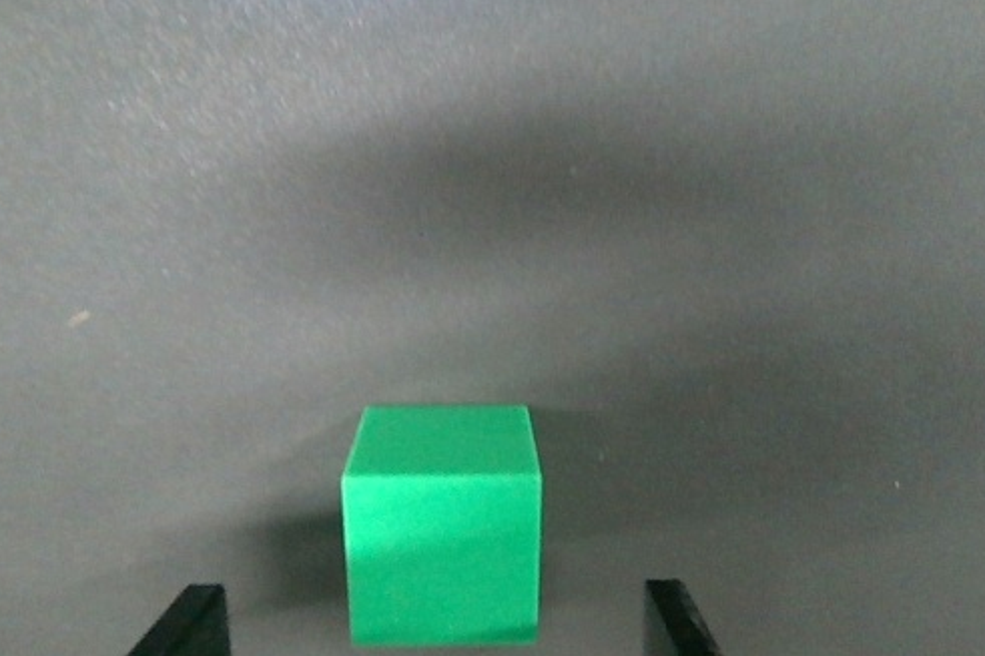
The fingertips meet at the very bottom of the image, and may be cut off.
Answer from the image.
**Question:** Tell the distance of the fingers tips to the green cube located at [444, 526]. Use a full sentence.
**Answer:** The green cube located at [444, 526] is located 4.2 centimeters from the end effector's fingertips.

